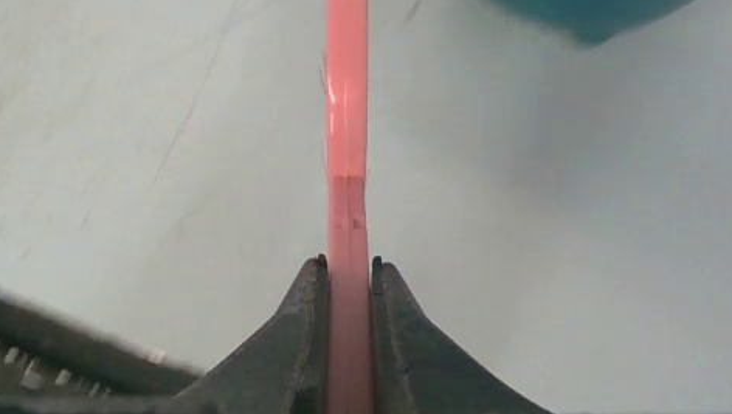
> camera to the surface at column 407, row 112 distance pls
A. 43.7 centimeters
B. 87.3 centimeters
A
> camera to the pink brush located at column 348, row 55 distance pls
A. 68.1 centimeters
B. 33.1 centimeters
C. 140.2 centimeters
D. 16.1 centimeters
D
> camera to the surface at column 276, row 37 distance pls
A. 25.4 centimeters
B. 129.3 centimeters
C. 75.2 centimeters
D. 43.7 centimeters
D
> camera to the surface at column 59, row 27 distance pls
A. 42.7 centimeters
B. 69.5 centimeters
A
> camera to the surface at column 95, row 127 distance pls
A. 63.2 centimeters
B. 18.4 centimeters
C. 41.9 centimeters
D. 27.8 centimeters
C
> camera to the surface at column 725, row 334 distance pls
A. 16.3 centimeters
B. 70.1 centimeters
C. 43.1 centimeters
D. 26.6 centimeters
C
